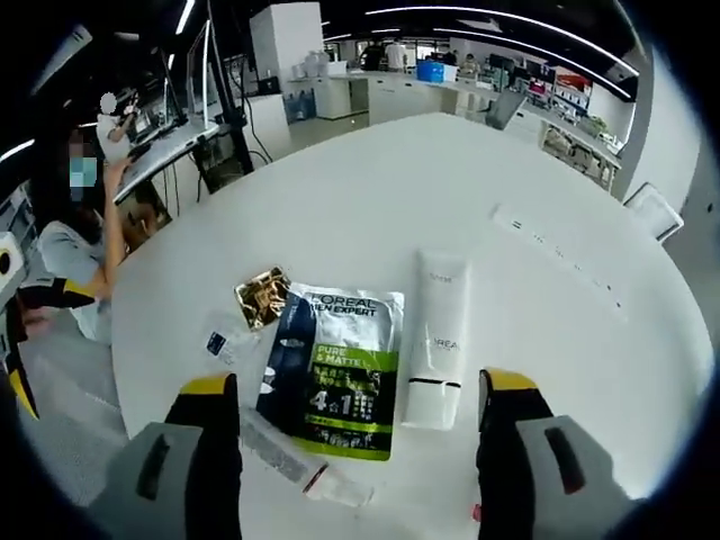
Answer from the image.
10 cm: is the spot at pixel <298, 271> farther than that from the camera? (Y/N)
Y
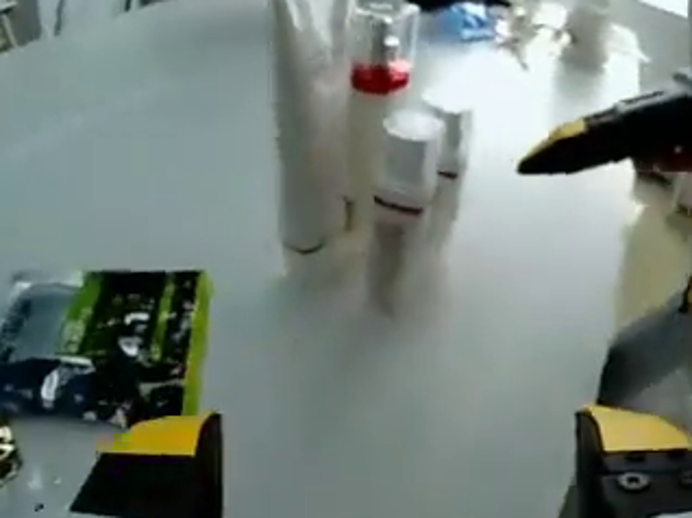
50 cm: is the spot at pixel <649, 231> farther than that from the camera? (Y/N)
N
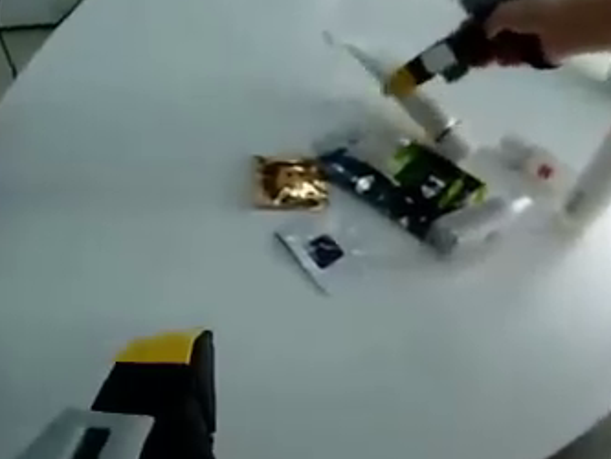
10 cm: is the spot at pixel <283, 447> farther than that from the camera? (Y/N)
Y
